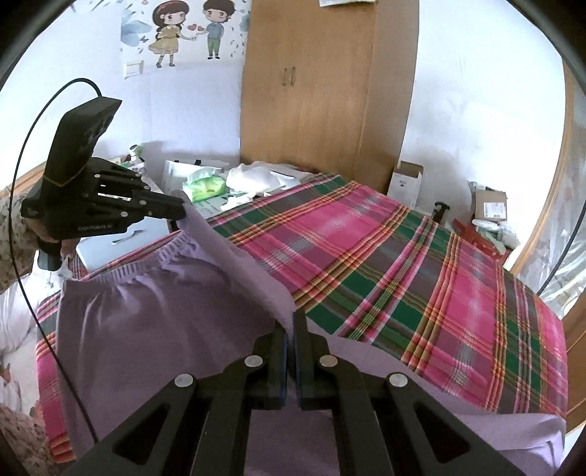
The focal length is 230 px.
What's the depth to pixel (138,388)? Round it. 14 centimetres.
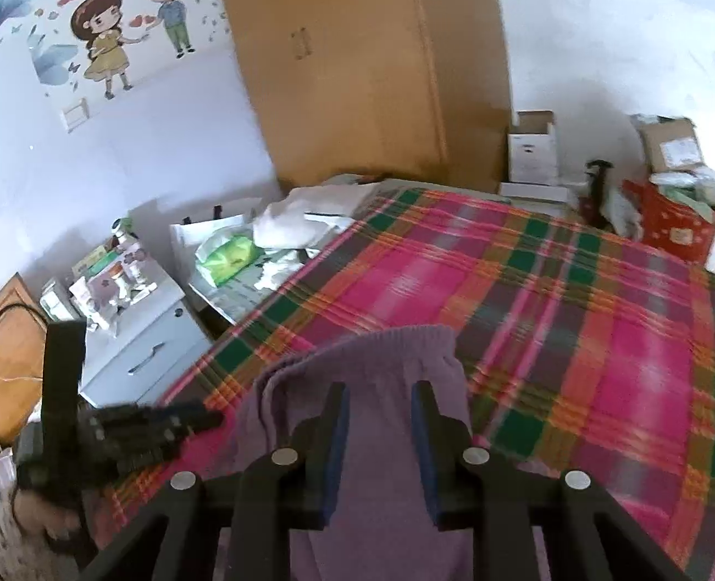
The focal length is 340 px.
What's the depth to pixel (547,482)? Round it. 6 centimetres.
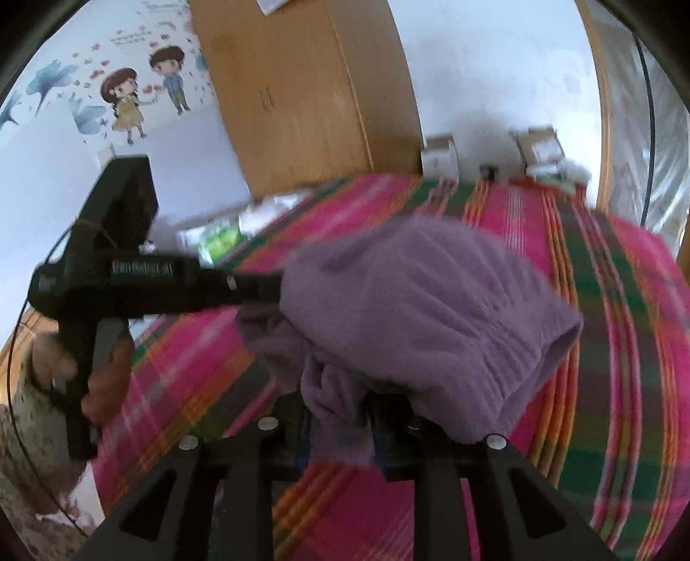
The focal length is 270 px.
What's the depth to pixel (489,323)? Round it. 10 centimetres.
